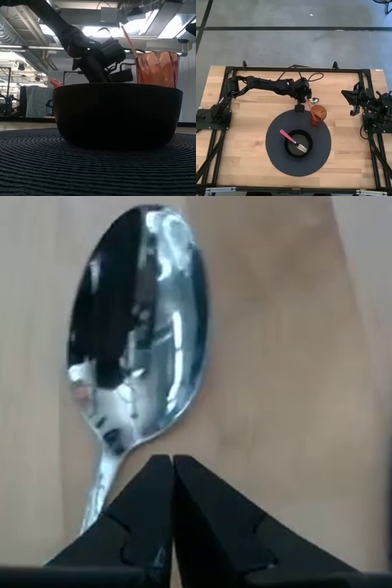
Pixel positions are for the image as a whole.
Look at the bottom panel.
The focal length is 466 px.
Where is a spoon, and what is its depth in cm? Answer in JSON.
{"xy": [138, 321], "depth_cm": 13.3}
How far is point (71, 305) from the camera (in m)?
0.153
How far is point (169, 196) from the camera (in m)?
0.161
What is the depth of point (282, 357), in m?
0.138
